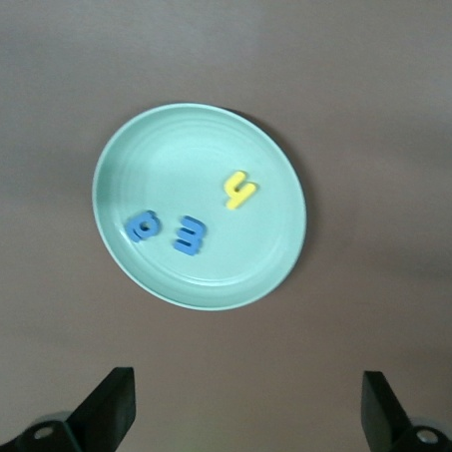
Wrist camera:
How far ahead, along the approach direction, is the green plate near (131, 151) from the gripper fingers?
~0.199 metres

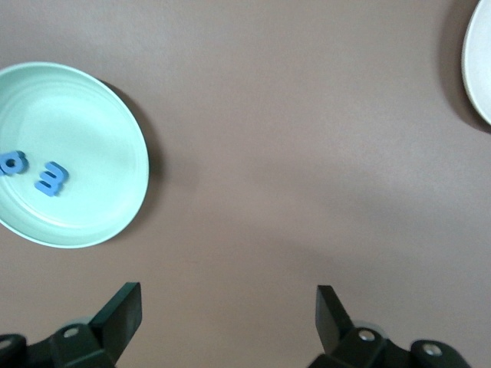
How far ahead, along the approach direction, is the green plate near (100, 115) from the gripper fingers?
~0.169 metres

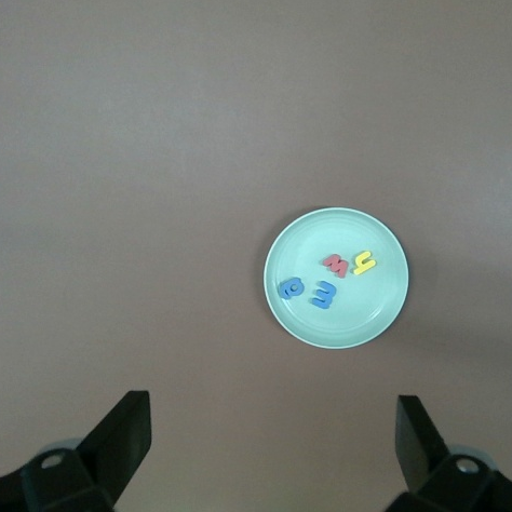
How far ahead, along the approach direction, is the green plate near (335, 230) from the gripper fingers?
~0.431 metres

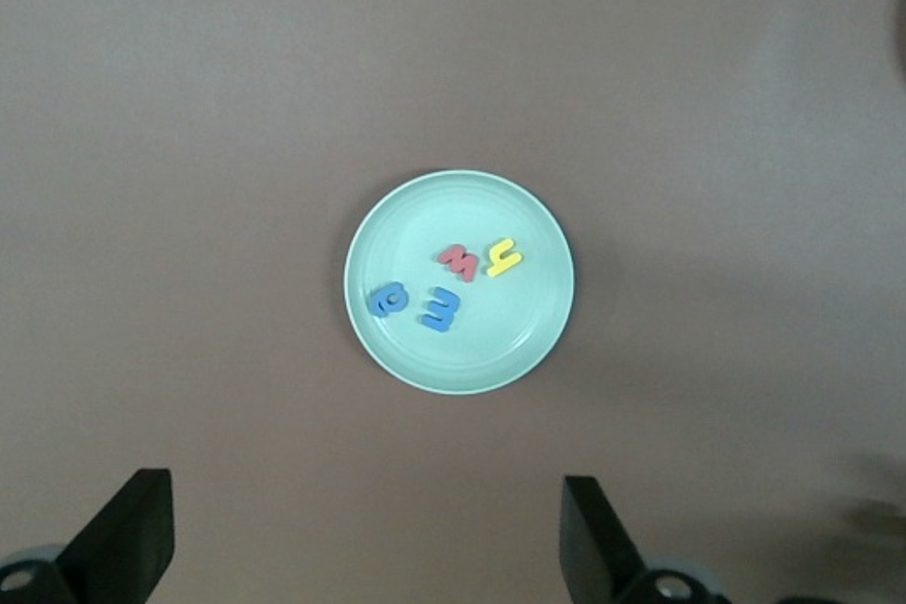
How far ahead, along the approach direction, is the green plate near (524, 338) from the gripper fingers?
~0.429 metres

